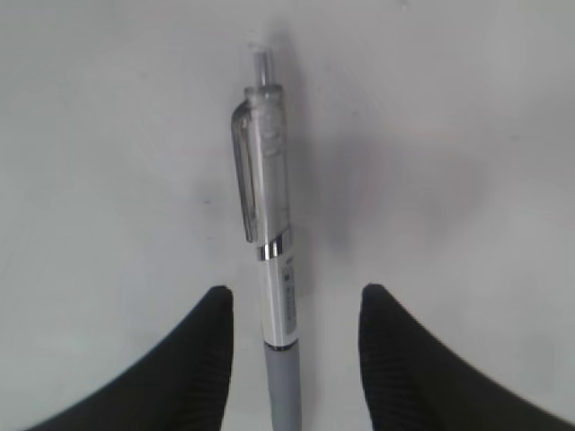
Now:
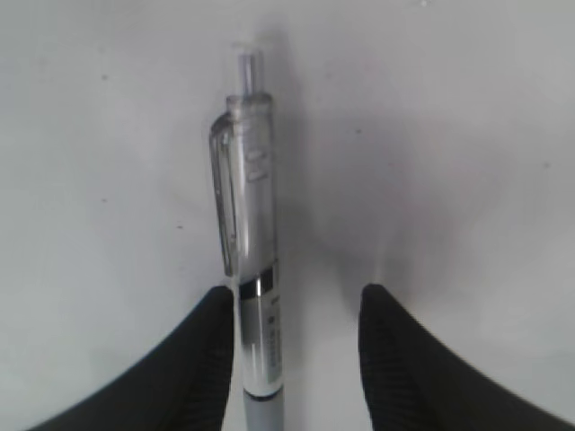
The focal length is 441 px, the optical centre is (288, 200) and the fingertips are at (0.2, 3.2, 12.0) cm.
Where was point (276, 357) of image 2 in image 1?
[291, 312]
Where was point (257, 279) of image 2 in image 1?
[273, 242]
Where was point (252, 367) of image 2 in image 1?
[271, 320]
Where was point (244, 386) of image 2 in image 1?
[264, 338]
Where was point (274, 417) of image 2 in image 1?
[291, 366]
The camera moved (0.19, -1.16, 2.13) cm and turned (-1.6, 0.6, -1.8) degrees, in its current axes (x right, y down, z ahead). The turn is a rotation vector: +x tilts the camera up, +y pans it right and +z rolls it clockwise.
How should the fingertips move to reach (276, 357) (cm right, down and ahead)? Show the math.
Same point in image 1: (291, 312)
Lens distortion: small
Without the rotation = (291, 312) rotated by (1.6, -0.6, 1.8) degrees = (283, 299)
Parallax in y = 299 - 357 = -58 px
Pixels from centre = 299 - 200 = 99 px
Depth = (focal length * move down - pixels from centre * move ahead) / parallax = (441 * (-1.16) - 99 * 2.13) / (-58) = (-511.56 - 210.87) / (-58) = -722.43 / (-58) = 12.5 cm
Right of the camera = (x - centre x) * depth / focal length = (276 - 288) * 12.5 / 441 = -0.3 cm
Down from the camera = (y - centre y) * depth / focal length = (357 - 200) * 12.5 / 441 = 4.5 cm
From the fingertips = (right, down, depth) - fingertips = (-0.3, 4.5, 12.5) - (0.2, 3.2, 12.0) = (-0.5, 1.3, 0.5) cm
Between the fingers? maybe
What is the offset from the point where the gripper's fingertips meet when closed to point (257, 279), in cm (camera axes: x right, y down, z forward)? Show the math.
Same point in image 1: (273, 242)
Lens distortion: small
Without the rotation = (273, 242) rotated by (1.6, -0.6, 1.8) degrees = (267, 229)
Parallax in y = 229 - 279 = -50 px
Pixels from centre = 229 - 200 = 29 px
Depth = (focal length * move down - pixels from centre * move ahead) / parallax = (441 * (-1.16) - 29 * 2.13) / (-50) = (-511.56 - 61.77) / (-50) = -573.33 / (-50) = 11.5 cm
Right of the camera = (x - centre x) * depth / focal length = (257 - 288) * 11.5 / 441 = -0.8 cm
Down from the camera = (y - centre y) * depth / focal length = (279 - 200) * 11.5 / 441 = 2.1 cm
From the fingertips = (right, down, depth) - fingertips = (-0.8, 2.1, 11.5) - (0.2, 3.2, 12.0) = (-1.0, -1.1, -0.5) cm
Between the fingers? maybe
